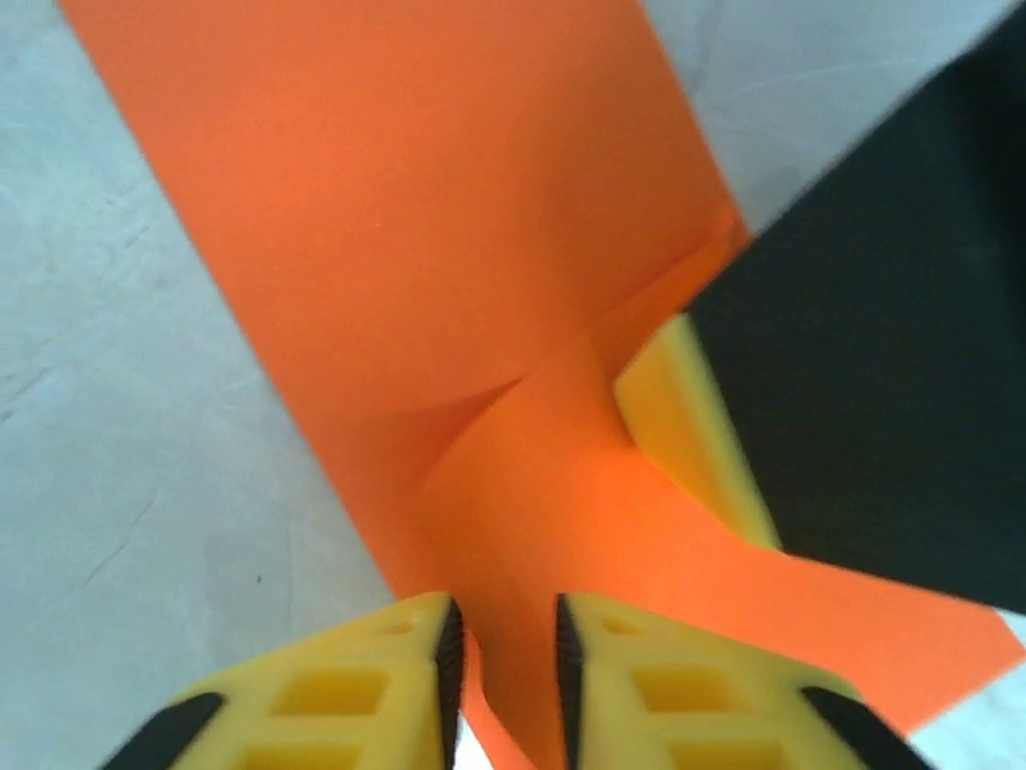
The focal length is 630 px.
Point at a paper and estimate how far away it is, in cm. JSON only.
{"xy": [417, 210], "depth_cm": 11.3}
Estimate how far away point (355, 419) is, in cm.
11.0
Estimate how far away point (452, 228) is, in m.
0.114
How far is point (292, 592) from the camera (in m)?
0.108
